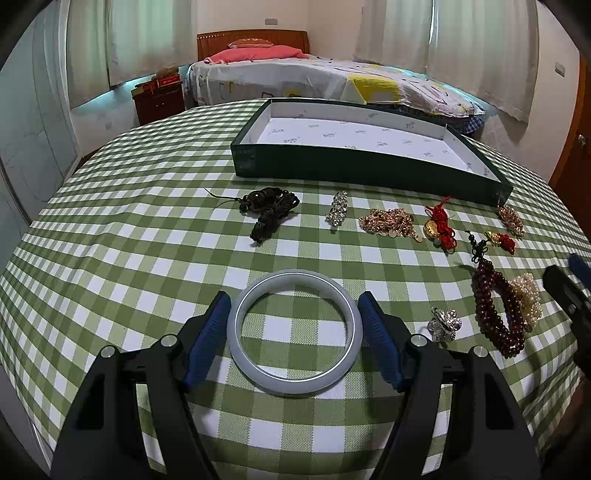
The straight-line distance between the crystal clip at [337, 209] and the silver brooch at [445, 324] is 12 centimeters.
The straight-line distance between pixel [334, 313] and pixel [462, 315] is 9 centimeters.
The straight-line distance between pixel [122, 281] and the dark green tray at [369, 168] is 23 centimeters.
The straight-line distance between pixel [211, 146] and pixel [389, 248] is 25 centimeters.
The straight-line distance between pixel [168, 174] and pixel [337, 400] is 26 centimeters.
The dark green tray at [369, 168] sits 20 centimeters from the camera.
